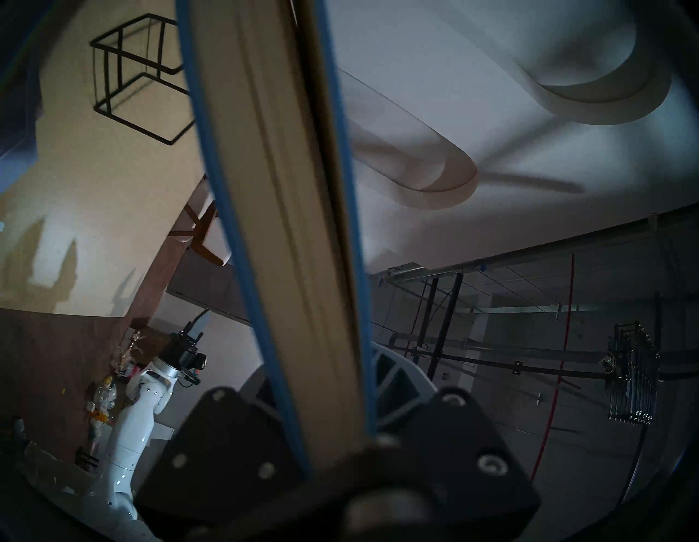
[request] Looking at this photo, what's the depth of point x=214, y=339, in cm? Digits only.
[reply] 393.3
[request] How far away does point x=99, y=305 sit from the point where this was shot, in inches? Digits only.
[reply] 22.3
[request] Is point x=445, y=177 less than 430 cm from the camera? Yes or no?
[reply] yes
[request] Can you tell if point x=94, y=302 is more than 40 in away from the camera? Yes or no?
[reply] no
